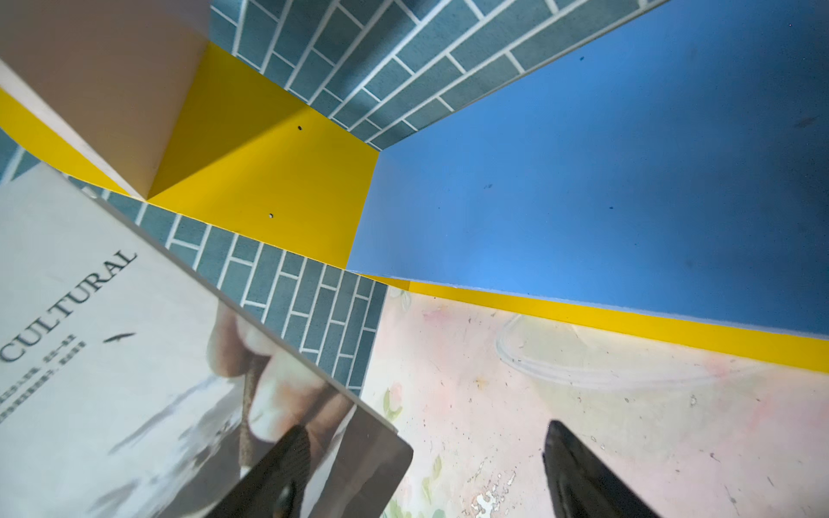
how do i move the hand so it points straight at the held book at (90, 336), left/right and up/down Approximately 0.152 metres to the left and 0.002 metres up.
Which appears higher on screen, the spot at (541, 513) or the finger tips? The finger tips are higher in the camera image.
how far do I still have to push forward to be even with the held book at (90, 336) I'd say 0.048 metres.
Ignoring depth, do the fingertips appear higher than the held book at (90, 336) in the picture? No.
